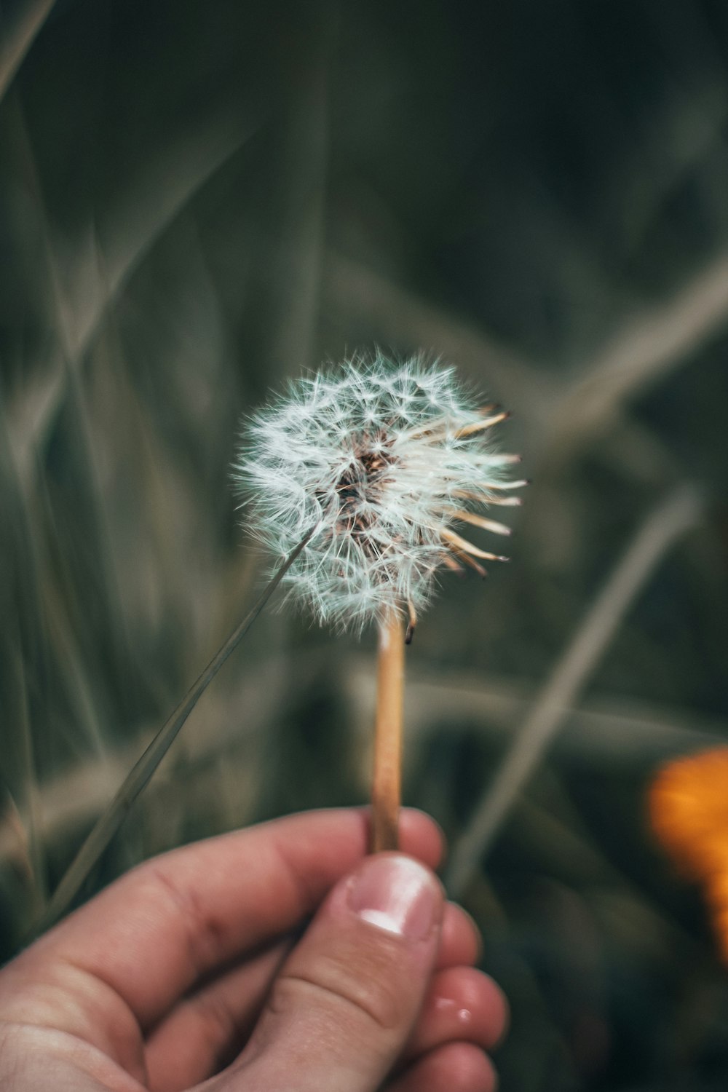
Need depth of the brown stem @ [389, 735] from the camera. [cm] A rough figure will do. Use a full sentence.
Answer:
From the viewpoint of this photo, the brown stem @ [389, 735] is 15 centimeters away.
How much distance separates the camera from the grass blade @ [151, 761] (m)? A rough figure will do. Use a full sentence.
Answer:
In this image, the depth of the grass blade @ [151, 761] is roughly 0.12 meters.
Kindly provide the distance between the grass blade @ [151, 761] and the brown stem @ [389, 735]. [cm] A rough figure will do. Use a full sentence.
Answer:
Measured point to point, the grass blade @ [151, 761] and the brown stem @ [389, 735] are 4 centimeters apart.
